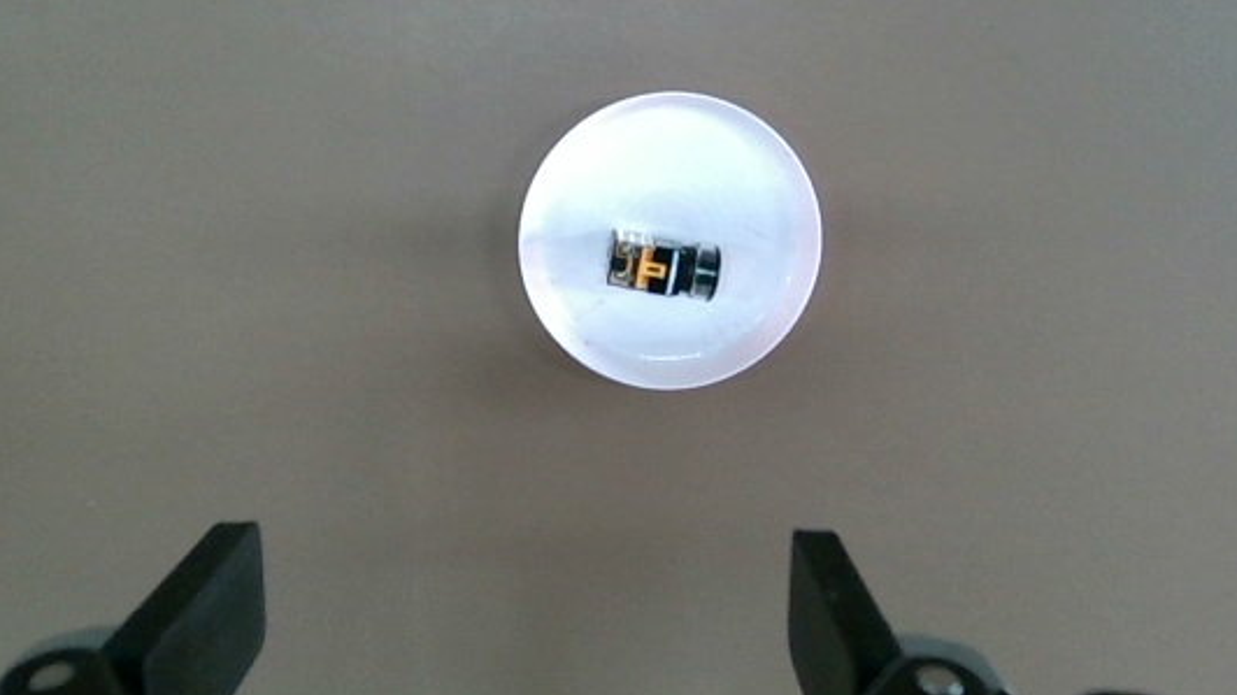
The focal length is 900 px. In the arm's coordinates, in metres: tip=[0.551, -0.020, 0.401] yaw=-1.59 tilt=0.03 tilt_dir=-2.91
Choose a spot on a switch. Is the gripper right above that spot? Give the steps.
Switch: at (661, 270)
Spot straight below the gripper: (565, 228)
Error right in the image ≈ 0.056 m
Error up in the image ≈ -0.022 m
Image right, in the arm's axes = (cos(yaw), sin(yaw)) = (cos(-1.59), sin(-1.59)) = (-0.019, -1.000)
Image up, in the arm's axes = (-sin(yaw), cos(yaw)) = (1.000, -0.019)
Move = error right × image right + error up × image up = 0.056 × (-0.019, -1.000) + (-0.022) × (1.000, -0.019) = (-0.023, -0.056) m
Goal = tip + move = (0.551, -0.020) + (-0.023, -0.056) = (0.528, -0.076) m
Distance to move = √((-0.023)² + (-0.056)²) = 0.061 m
Lined up (within 0.02 m)? 0.061 ≥ 0.02, so no
